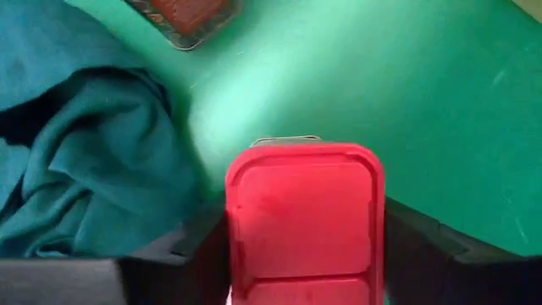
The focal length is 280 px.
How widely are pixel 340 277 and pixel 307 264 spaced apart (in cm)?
1.1

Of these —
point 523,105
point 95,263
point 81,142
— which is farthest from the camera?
point 523,105

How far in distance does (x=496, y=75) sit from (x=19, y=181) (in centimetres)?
25.6

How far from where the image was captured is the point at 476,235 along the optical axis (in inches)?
6.57

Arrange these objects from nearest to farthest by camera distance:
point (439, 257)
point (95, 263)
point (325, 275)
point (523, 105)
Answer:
point (95, 263), point (439, 257), point (325, 275), point (523, 105)

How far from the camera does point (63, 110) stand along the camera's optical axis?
113mm

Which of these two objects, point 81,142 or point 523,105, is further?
point 523,105

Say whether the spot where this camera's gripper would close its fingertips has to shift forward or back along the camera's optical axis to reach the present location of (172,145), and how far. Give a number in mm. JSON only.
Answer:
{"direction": "forward", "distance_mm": 26}

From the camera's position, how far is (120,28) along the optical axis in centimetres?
15.4

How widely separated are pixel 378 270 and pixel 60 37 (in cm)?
14.5

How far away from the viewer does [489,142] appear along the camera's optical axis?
0.162 m

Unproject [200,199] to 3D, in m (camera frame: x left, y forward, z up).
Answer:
(0.037, 0.140, -0.023)

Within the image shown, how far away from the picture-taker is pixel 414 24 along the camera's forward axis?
0.155 metres

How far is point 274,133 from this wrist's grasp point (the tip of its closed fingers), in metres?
0.060

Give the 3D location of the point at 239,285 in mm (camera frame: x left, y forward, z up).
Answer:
(10, 83, -39)

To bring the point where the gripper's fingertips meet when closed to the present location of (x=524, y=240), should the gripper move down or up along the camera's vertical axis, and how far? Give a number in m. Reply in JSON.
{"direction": "down", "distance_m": 0.033}

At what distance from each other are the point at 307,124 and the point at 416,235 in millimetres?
100

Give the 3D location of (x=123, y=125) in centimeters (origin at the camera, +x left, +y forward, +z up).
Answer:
(7.0, 12.7, 1.4)

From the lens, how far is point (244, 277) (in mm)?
82

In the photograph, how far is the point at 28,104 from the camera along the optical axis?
10.5 cm

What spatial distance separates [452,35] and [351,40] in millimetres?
59

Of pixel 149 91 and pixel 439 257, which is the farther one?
pixel 149 91

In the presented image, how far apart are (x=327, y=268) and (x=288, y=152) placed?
0.122 feet

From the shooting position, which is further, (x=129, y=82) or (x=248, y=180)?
(x=129, y=82)

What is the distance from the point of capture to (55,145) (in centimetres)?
11.6

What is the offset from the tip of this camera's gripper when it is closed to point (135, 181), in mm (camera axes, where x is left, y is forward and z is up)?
(71, 10, 7)

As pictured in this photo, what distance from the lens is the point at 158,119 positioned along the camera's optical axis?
0.134m
